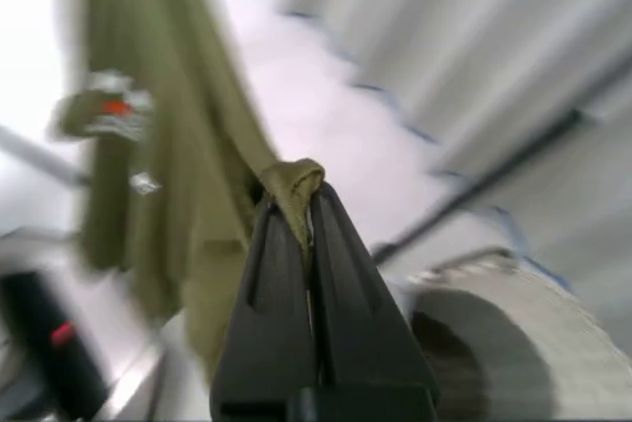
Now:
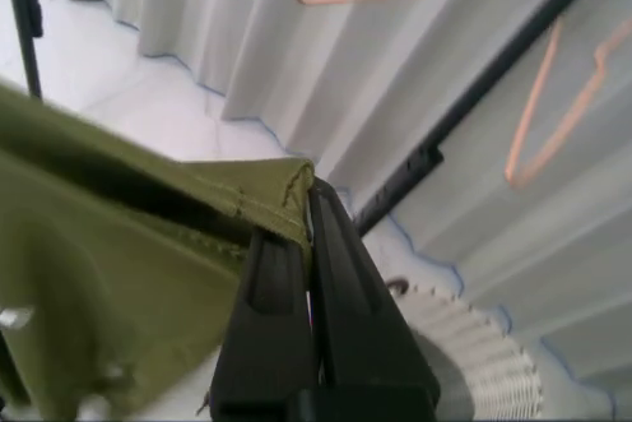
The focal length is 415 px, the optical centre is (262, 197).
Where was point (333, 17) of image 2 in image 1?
out of view
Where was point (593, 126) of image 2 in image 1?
out of view
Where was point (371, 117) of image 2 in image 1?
[507, 101]
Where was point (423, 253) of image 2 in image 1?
[532, 256]
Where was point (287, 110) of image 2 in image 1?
[416, 84]
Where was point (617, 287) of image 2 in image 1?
out of view
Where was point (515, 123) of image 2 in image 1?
out of view
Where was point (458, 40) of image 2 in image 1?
out of view
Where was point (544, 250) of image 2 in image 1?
out of view
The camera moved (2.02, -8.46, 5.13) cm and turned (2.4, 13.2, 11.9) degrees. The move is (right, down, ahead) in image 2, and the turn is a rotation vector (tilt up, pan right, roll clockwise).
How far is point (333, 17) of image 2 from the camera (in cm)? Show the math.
Match in image 1: out of view, so can't triangulate
Depth by eye ≈ 111.3 cm
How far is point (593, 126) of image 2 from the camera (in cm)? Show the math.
Match in image 1: out of view, so can't triangulate
Depth by eye ≈ 91.6 cm
